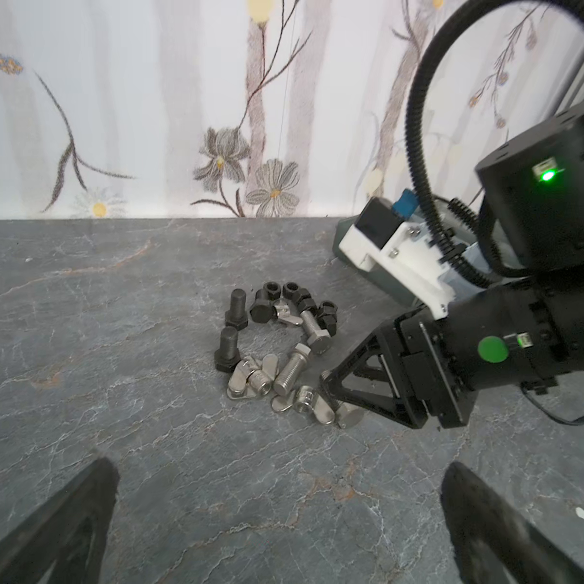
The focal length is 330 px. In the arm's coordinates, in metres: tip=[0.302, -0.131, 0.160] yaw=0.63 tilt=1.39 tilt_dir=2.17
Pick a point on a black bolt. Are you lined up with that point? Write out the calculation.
Black bolt: pixel (227, 355)
Spot straight below the gripper: below the image
Gap right in the image ≈ -0.023 m
Gap up in the image ≈ 0.162 m
Image right, in the arm's axes = (cos(yaw), sin(yaw)) = (cos(0.63), sin(0.63)) = (0.808, 0.589)
Image up, in the arm's axes = (-sin(yaw), cos(yaw)) = (-0.589, 0.808)
Move = gap right * image right + gap up * image up = -0.023 * (0.808, 0.589) + 0.162 * (-0.589, 0.808) = (-0.114, 0.117) m
Target = tip + move = (0.302, -0.131) + (-0.114, 0.117) = (0.188, -0.014) m
Length of the move = sqrt((-0.114)^2 + 0.117^2) = 0.163 m
Lined up (within 0.02 m)? 0.163 >= 0.02, so no
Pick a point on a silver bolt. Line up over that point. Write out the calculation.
Silver bolt: pixel (295, 366)
Spot straight below the gripper: below the image
Gap right in the image ≈ 0.040 m
Gap up in the image ≈ 0.157 m
Image right, in the arm's axes = (cos(yaw), sin(yaw)) = (cos(0.63), sin(0.63)) = (0.808, 0.589)
Image up, in the arm's axes = (-sin(yaw), cos(yaw)) = (-0.589, 0.808)
Move = gap right * image right + gap up * image up = 0.040 * (0.808, 0.589) + 0.157 * (-0.589, 0.808) = (-0.060, 0.150) m
Target = tip + move = (0.302, -0.131) + (-0.060, 0.150) = (0.242, 0.019) m
Length of the move = sqrt((-0.060)^2 + 0.150^2) = 0.162 m
Lined up to begin with (within 0.02 m)? 0.162 >= 0.02, so no
